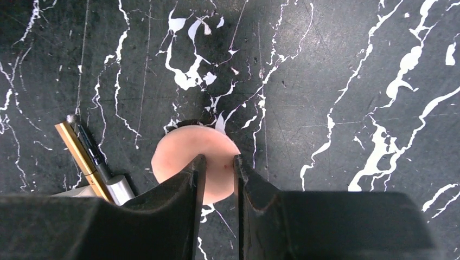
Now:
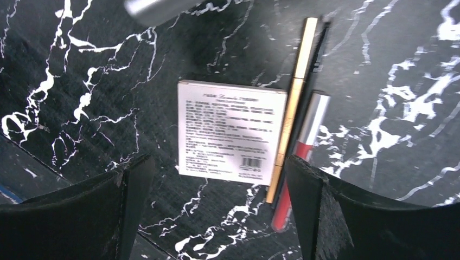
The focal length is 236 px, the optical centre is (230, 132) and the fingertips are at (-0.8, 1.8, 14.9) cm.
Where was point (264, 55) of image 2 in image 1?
[55, 164]
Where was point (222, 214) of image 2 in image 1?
out of view
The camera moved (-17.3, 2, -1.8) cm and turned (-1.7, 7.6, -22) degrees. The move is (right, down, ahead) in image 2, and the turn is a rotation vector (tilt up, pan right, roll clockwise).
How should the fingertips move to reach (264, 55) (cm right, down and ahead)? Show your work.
Match in image 1: (55, 164)
Lens distortion: small
With the camera's turn undone = (55, 164) rotated by (1.7, -7.6, 22) degrees = (4, 78)
Shift in x = 4 - 264 = -260 px
Pixels from centre = 4 - 230 = -226 px
Depth = (focal length * move right - pixels from centre * move ahead) / shift = (236 * (-17.3) - (-226) * (-1.8)) / (-260) = (-4082.8 - 406.8) / (-260) = -4489.6 / (-260) = 17.3 cm
Right of the camera = (x - centre x) * depth / focal length = (264 - 230) * 17.3 / 236 = 2.5 cm
Down from the camera = (y - centre y) * depth / focal length = (55 - 132) * 17.3 / 236 = -5.6 cm
From the fingertips = (right, down, depth) - fingertips = (2.5, -5.6, 17.3) - (-0.8, 1.8, 14.9) = (3.3, -7.4, 2.4) cm
Between the fingers? no
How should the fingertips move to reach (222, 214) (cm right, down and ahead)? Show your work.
Match in image 1: out of view, so can't triangulate
Estimated depth ≈ 23.2 cm
Right of the camera = (x - centre x) * depth / focal length = (222 - 230) * 23.2 / 236 = -0.8 cm
Down from the camera = (y - centre y) * depth / focal length = (214 - 132) * 23.2 / 236 = 8.1 cm
From the fingertips = (right, down, depth) - fingertips = (-0.8, 8.1, 23.2) - (-0.8, 1.8, 14.9) = (0.0, 6.3, 8.3) cm
Between the fingers? no
